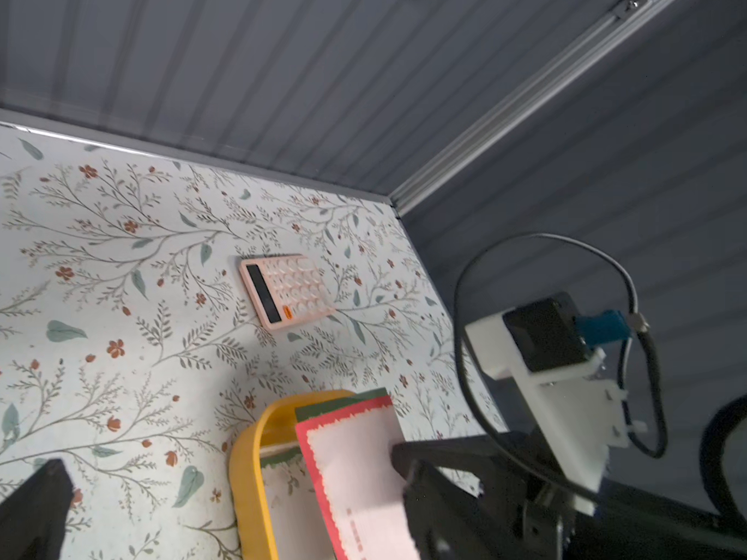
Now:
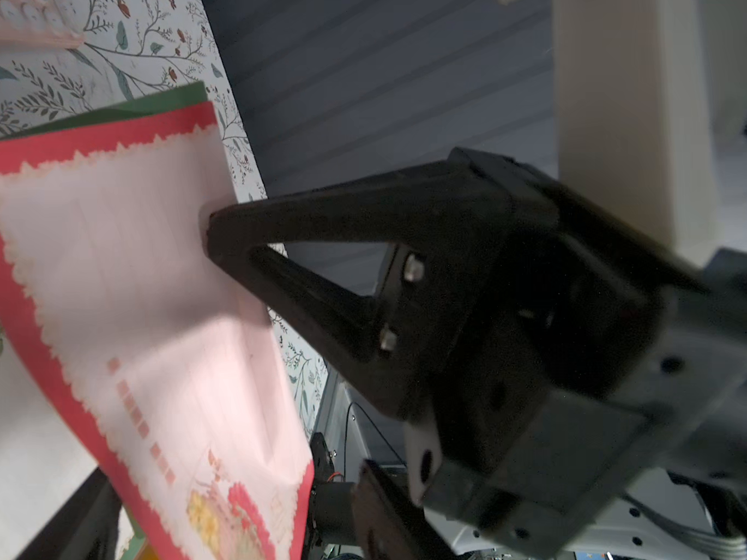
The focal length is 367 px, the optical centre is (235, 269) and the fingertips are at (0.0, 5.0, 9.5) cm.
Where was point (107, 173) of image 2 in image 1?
[347, 426]
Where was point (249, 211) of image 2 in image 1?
[409, 446]
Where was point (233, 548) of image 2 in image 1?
out of view
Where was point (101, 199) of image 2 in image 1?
[344, 438]
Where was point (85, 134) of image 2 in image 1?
[339, 411]
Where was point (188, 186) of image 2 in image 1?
[382, 432]
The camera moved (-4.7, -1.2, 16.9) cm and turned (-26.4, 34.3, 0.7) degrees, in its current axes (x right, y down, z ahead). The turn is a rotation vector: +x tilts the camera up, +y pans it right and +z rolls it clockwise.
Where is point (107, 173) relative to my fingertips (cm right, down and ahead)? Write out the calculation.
Match in image 1: (347, 426)
Lens distortion: small, but non-square pixels can throw off triangulation
Depth by eye ≈ 9.1 cm
Right of the camera = (x - centre x) * depth / focal length = (107 - 235) * 9.1 / 367 = -3.2 cm
Down from the camera = (y - centre y) * depth / focal length = (173 - 269) * 9.1 / 367 = -2.4 cm
From the fingertips = (right, down, depth) - fingertips = (-3.2, -2.4, 9.1) - (0.0, 5.0, 9.5) = (-3.2, -7.4, -0.4) cm
Would closing now pinch that exact spot? no
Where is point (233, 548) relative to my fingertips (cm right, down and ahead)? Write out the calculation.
Match in image 1: out of view, so can't triangulate
Depth by eye ≈ 11.8 cm
Right of the camera ≈ -0.1 cm
Down from the camera ≈ 8.4 cm
From the fingertips = (right, down, depth) - fingertips = (-0.1, 8.4, 11.8) - (0.0, 5.0, 9.5) = (-0.1, 3.4, 2.3) cm
Would closing now pinch that exact spot? no
